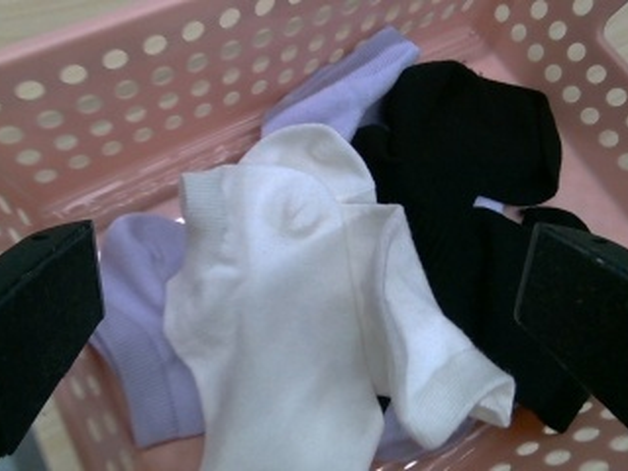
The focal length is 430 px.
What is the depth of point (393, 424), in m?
0.176
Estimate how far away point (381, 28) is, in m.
0.217
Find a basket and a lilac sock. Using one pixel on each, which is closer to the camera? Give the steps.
Basket: pixel (48, 134), depth ≈ 16.3 cm
Lilac sock: pixel (144, 248), depth ≈ 18.5 cm
Compare the depths: 16.3 < 18.5
Answer: basket
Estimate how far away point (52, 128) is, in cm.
16.1
